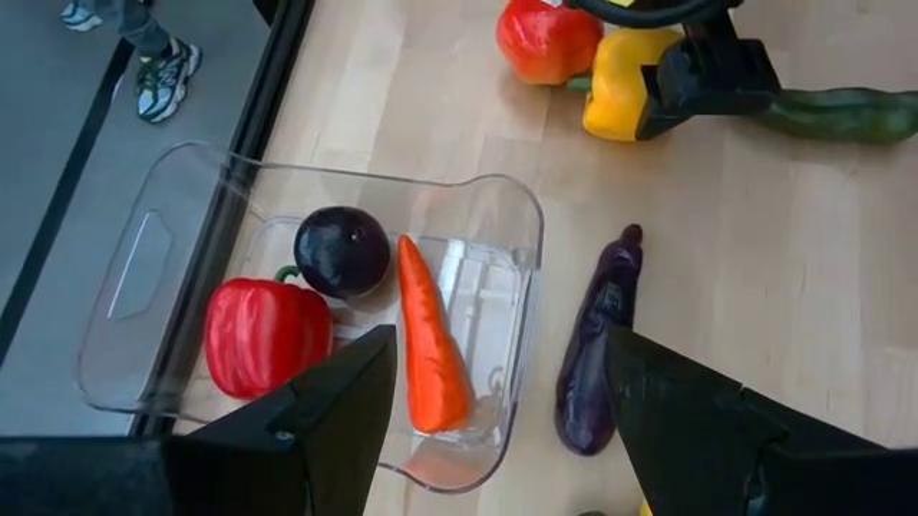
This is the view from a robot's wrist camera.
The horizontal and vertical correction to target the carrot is 0.033 m to the left and 0.103 m down.
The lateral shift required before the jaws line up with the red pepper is 0.135 m to the left.
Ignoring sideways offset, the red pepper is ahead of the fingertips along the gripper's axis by 0.162 m.
